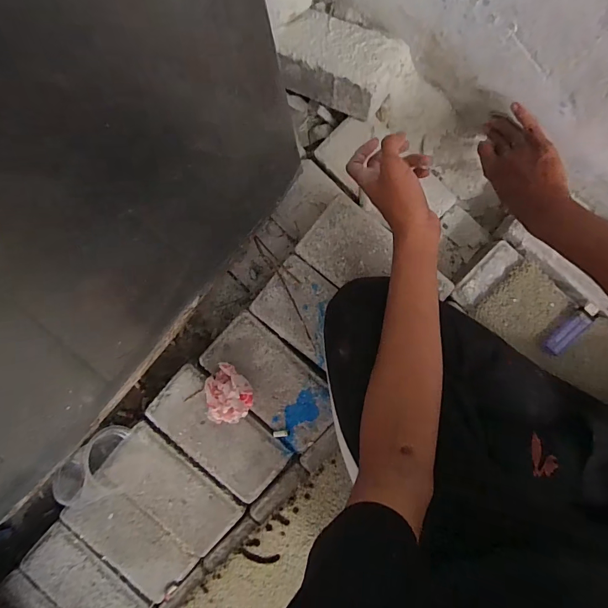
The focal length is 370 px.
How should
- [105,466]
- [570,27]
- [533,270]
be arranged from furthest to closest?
[105,466] → [533,270] → [570,27]

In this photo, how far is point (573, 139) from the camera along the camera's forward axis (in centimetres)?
45.4

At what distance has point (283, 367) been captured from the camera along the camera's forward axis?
542 millimetres

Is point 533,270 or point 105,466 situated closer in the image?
point 533,270

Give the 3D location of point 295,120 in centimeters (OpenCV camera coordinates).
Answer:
(-1.3, -29.0, 59.4)

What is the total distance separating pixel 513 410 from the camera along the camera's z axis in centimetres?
43.8

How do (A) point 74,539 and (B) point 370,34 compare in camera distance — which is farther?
(A) point 74,539

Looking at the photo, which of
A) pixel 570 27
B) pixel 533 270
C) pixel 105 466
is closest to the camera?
pixel 570 27

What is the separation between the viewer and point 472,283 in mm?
522

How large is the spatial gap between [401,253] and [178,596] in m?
0.616

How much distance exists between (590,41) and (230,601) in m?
0.823

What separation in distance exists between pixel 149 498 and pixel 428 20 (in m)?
0.772

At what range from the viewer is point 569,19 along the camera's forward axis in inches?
14.01

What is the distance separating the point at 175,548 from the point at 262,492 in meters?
0.168

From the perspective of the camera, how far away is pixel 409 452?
0.369m

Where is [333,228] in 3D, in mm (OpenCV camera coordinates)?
(40, -104, 518)

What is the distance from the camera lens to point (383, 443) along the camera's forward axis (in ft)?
1.239

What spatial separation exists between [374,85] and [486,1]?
152 mm

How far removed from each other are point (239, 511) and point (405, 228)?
0.477 metres

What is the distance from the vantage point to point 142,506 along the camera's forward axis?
0.571 meters

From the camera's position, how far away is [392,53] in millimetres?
530

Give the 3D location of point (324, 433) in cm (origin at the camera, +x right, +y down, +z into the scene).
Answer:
(3.0, 18.9, 54.8)

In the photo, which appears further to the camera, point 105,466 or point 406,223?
point 105,466
